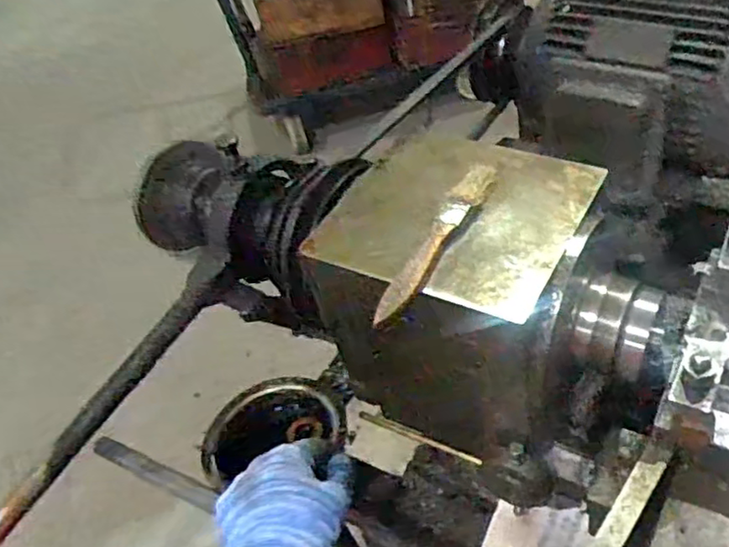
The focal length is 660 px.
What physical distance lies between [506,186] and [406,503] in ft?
1.178

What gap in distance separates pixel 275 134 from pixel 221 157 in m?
1.867

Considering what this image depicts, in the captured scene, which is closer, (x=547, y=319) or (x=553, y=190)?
(x=547, y=319)

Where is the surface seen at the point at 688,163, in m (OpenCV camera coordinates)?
(0.323, -0.111, 0.618)

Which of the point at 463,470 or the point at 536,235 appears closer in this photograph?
the point at 536,235

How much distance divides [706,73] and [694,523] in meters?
0.412

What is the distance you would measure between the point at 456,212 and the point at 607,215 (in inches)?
11.06

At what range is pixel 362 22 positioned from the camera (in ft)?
7.161

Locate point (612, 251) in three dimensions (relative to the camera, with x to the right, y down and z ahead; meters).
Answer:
(0.259, -0.023, 0.658)

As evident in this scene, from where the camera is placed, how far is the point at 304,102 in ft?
7.794

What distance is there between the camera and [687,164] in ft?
2.030

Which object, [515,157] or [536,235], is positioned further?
[515,157]

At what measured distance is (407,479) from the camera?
66.9cm

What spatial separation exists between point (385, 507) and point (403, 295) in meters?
0.340

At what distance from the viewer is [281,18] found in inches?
84.08

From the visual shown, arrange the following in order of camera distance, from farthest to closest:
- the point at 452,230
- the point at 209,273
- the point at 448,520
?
1. the point at 448,520
2. the point at 209,273
3. the point at 452,230

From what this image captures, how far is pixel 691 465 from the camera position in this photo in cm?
41.8

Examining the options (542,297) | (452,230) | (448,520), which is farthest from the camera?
(448,520)

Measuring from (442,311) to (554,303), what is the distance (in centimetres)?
7.1

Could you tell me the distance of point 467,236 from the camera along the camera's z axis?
0.445 meters

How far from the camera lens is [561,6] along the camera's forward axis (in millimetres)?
671

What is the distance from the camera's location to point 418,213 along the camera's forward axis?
48.1 centimetres

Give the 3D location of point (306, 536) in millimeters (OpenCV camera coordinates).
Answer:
(-35, 171, 447)
